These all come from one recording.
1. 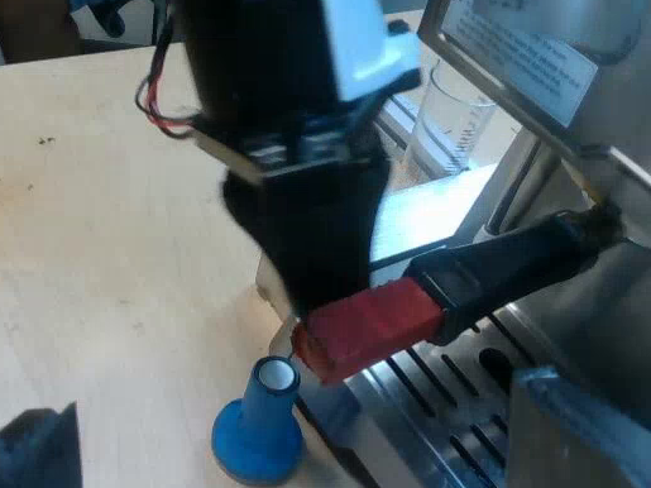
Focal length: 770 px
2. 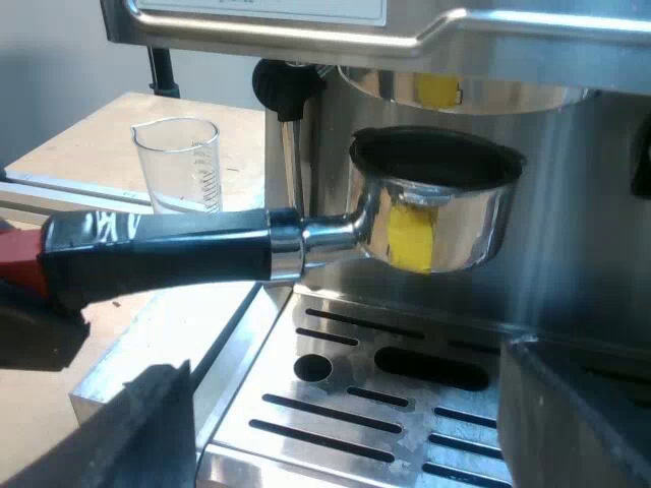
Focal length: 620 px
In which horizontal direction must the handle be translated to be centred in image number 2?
right
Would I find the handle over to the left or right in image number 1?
right
